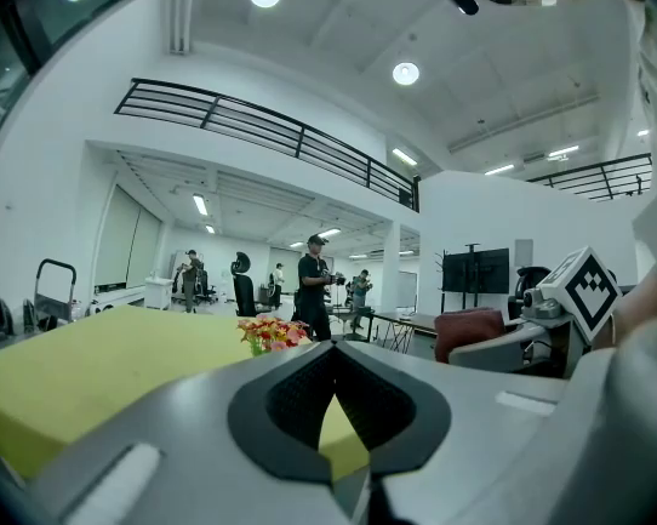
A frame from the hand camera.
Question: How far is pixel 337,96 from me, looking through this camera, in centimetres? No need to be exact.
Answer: 312 centimetres

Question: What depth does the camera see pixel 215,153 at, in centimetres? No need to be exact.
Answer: 198 centimetres

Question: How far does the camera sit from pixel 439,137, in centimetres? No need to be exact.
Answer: 493 centimetres

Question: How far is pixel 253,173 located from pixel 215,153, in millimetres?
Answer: 601 millimetres

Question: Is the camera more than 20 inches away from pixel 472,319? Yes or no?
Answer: No

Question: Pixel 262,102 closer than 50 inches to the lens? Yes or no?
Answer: No

